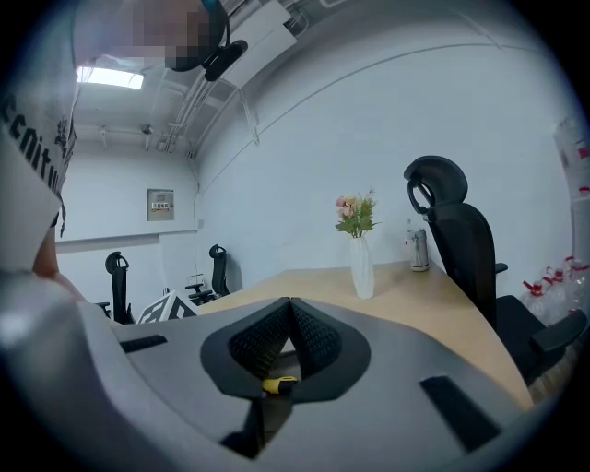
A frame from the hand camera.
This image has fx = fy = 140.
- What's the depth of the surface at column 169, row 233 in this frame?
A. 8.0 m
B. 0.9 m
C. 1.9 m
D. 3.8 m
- C
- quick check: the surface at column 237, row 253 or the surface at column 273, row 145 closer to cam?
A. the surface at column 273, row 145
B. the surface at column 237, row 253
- A
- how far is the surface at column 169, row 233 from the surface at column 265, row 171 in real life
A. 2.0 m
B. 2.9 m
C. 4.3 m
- A
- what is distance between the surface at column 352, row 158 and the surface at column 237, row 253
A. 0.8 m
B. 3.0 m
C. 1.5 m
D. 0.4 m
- C
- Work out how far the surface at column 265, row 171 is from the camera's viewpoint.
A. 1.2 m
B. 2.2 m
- A
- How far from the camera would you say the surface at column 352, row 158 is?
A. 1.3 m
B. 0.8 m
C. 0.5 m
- B
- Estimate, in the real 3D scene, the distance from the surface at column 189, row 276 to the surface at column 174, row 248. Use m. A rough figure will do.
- 0.5 m
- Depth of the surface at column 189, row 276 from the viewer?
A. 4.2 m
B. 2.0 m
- B
